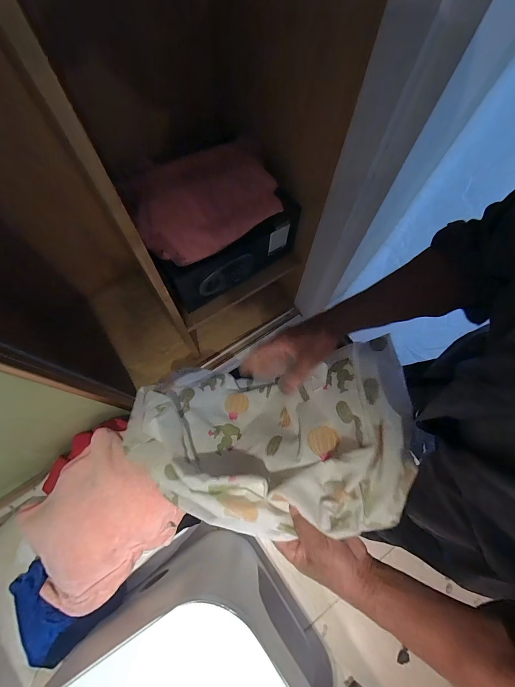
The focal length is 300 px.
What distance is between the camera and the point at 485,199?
50.9cm

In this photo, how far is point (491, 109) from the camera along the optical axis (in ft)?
1.519

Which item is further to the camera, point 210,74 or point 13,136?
point 13,136

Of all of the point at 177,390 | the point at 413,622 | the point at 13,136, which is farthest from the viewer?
the point at 13,136

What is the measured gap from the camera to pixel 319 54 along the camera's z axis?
611 mm

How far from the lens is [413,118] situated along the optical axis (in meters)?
0.499

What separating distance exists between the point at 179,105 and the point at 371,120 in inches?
17.10

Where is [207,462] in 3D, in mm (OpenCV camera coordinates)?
(-81, 194, 482)

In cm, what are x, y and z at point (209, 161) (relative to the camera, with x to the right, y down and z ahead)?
(-11.3, -43.0, 69.9)

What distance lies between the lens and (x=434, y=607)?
328mm

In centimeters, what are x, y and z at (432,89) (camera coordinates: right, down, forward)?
(26.8, -39.0, 45.3)

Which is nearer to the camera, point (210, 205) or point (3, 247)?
point (210, 205)

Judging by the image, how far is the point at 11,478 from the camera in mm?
869

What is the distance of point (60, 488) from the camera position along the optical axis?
760 mm

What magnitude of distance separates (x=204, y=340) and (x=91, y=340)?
0.410m

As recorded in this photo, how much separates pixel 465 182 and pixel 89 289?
1.063 metres

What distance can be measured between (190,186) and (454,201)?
1.830ft

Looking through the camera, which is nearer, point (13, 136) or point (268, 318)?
point (13, 136)

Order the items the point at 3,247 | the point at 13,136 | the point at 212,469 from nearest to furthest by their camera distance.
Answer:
the point at 212,469, the point at 13,136, the point at 3,247

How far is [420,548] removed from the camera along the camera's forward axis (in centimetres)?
60.0

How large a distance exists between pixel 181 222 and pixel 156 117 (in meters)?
0.261

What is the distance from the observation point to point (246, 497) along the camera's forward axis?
42.2cm

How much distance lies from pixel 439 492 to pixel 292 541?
0.219 meters
